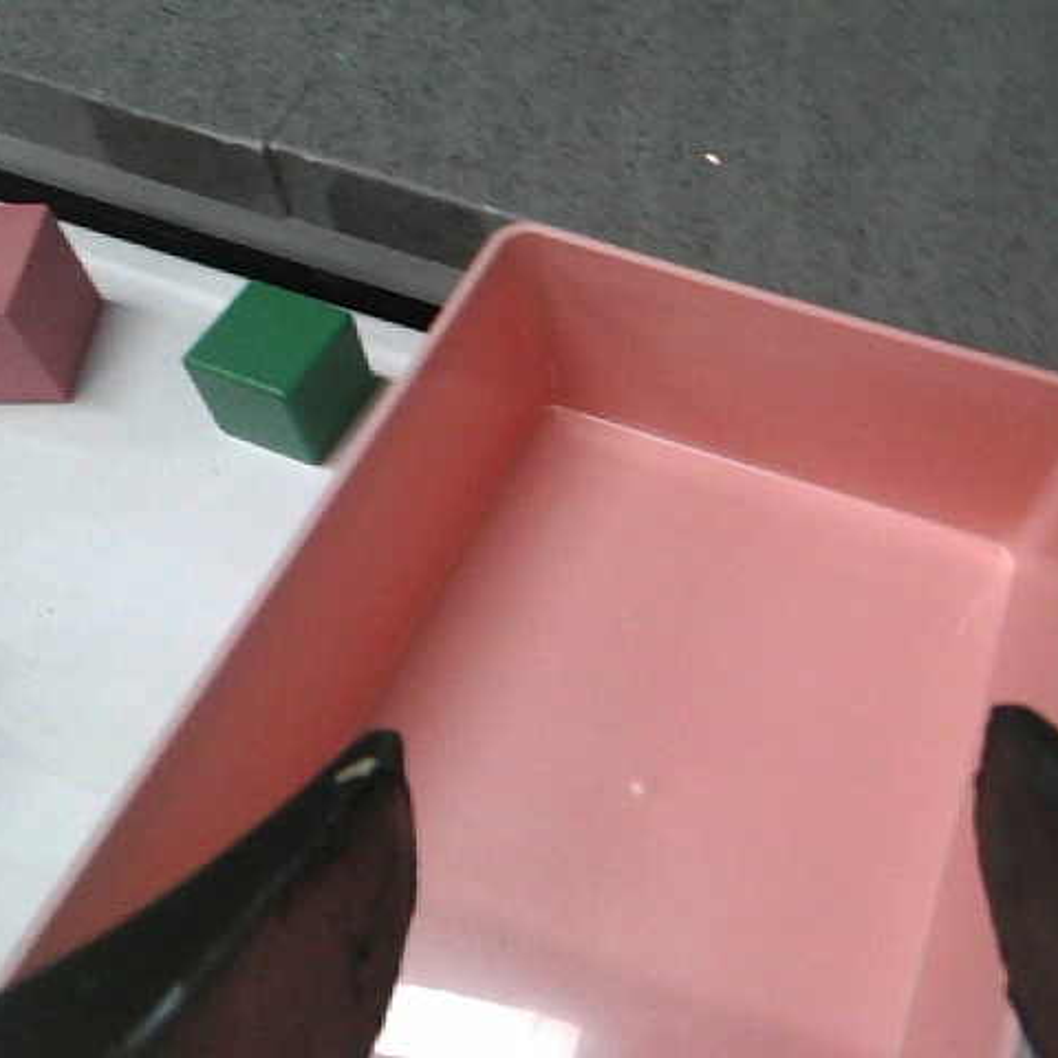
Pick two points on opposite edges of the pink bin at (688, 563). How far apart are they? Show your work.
Physical size ~ 25.8 cm
Edges: (518, 1011), (671, 266)
Size in the image = sqrt((671 - 518)**2 + (1011 - 266)**2) = 761 px
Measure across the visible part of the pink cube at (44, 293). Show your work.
Physical size ~ 8.1 cm
Edges: (44, 206), (44, 402)
Size in the image = 402 - 206 = 196 px
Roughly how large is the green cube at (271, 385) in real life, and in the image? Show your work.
Physical size ~ 7.0 cm
Edges: (234, 435), (331, 306)
Size in the image = sqrt((331 - 234)**2 + (435 - 306)**2) = 161 px
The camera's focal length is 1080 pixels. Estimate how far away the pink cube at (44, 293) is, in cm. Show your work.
Distance = focal length * physical size / size in the image = 1080 * 8.1 / 196 = 44.6 cm
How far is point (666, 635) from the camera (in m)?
0.428
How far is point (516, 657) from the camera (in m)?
0.419
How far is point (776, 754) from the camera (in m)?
0.405
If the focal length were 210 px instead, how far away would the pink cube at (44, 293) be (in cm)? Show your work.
Distance = focal length * physical size / size in the image = 210 * 8.1 / 196 = 8.7 cm
